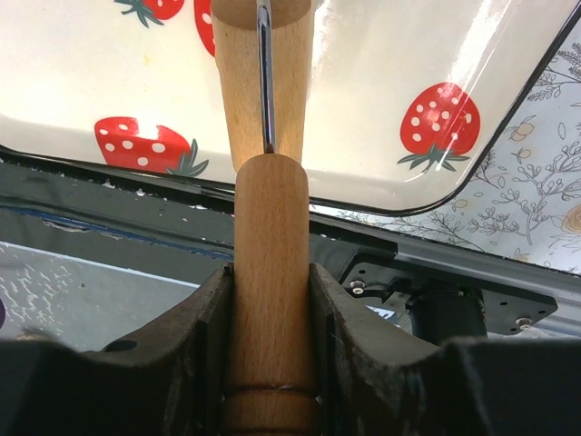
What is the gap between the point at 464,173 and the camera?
0.875 ft

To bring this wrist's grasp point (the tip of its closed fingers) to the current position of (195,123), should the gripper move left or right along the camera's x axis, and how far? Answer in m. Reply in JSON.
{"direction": "left", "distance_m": 0.056}

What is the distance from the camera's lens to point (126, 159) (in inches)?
11.02

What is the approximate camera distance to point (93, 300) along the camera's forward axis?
463 millimetres

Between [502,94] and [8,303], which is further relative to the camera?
[8,303]

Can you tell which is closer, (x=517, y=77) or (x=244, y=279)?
(x=244, y=279)

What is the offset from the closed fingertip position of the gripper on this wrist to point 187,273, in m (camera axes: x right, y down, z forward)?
(-0.098, 0.037, 0.247)

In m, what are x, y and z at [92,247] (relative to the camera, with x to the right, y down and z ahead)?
(-0.196, 0.029, 0.377)

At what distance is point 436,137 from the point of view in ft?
0.836

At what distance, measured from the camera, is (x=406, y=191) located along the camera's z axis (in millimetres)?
291

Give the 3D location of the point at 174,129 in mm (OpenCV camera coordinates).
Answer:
(-80, -61, 267)

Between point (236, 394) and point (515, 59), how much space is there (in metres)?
0.217

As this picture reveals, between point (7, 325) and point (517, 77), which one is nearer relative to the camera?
point (517, 77)

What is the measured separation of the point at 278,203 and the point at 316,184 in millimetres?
160

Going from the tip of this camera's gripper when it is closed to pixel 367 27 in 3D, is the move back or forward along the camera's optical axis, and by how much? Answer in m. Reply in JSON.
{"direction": "forward", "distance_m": 0.060}

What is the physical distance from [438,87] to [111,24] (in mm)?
189

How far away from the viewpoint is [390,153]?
26.8 centimetres

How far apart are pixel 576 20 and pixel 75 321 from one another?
58.2 cm

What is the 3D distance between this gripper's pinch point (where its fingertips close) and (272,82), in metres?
0.073

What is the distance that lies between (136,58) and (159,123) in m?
0.047

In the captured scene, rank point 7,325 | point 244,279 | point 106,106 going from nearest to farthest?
1. point 244,279
2. point 106,106
3. point 7,325

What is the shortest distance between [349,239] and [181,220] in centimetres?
14.7

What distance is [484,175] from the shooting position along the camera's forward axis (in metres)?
0.279

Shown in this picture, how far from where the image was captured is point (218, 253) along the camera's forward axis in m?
0.357

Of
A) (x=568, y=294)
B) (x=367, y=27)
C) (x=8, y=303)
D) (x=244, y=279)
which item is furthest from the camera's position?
(x=8, y=303)

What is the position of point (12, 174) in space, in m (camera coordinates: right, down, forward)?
(-0.232, -0.036, 0.315)

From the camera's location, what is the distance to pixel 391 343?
2.93 inches
